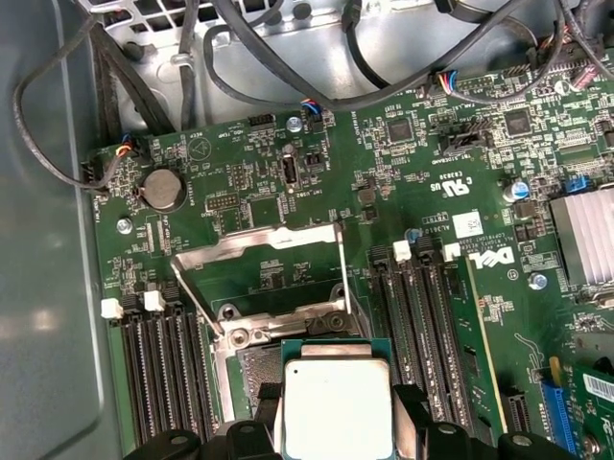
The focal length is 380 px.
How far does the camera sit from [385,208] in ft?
0.613

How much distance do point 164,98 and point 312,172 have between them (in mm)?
101

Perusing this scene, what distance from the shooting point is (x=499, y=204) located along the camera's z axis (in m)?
0.184

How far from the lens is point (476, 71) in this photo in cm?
20.3

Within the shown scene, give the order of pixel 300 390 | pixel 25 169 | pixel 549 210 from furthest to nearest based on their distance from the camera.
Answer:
pixel 549 210, pixel 25 169, pixel 300 390

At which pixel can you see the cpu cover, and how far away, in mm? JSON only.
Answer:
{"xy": [278, 238], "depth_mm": 184}

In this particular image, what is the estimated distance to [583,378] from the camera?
14.7 centimetres

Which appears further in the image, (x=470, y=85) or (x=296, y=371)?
(x=470, y=85)

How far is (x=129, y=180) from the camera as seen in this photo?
0.196 metres

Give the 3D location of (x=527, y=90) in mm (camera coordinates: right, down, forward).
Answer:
(106, -70, 181)

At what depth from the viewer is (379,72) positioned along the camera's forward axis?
210 millimetres

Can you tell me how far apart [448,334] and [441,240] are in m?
0.045

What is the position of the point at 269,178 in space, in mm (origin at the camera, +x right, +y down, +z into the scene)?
(-19, -28, 192)

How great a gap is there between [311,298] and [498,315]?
0.089 metres

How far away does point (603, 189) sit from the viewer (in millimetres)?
171

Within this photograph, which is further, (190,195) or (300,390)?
(190,195)

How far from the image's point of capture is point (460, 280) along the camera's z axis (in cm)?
15.8

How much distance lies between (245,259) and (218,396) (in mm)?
67
